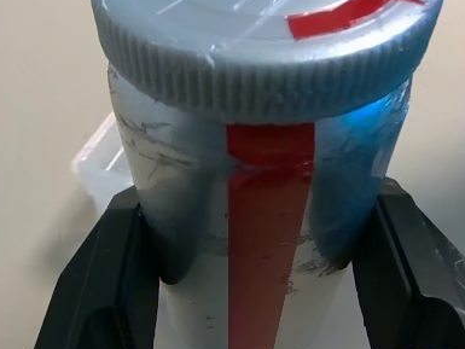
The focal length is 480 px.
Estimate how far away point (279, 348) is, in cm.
11.7
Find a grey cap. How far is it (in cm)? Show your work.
Location: (249, 6)
Edges: (93, 6), (440, 6)
Size in pixels = 440 − 93 = 347 px
Actual size ≈ 4.8 cm
Depth = focal length × actual size ÷ size in pixels = 480 × 4.8 ÷ 347 = 6.6 cm
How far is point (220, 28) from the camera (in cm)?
6.2
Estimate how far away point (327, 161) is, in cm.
7.3
